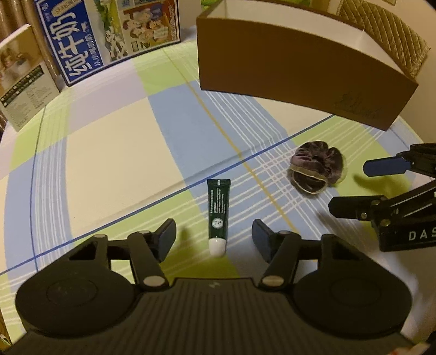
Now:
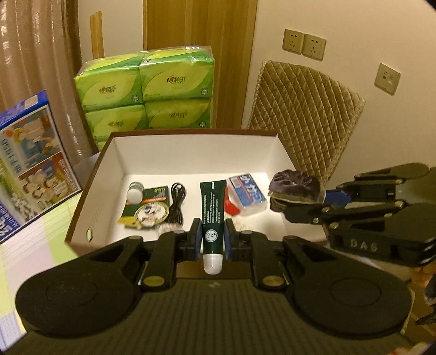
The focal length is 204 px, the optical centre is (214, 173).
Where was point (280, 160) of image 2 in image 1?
[367, 46]
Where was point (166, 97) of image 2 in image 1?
out of view
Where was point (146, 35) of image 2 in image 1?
out of view
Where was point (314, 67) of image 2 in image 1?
[387, 8]
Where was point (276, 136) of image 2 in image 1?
[362, 30]
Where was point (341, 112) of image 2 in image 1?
[410, 50]
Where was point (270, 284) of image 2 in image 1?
on the gripper
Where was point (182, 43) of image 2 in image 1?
out of view
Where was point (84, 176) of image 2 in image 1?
[181, 35]
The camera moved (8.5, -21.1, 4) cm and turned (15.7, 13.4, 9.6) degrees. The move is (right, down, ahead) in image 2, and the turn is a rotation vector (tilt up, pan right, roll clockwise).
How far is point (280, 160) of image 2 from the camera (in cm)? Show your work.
Match in image 1: (367, 46)
Lens distortion: too large to triangulate
Depth: about 39.7 cm
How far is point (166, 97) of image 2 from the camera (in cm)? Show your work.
Match in image 1: out of view, so can't triangulate
Depth: about 36.3 cm
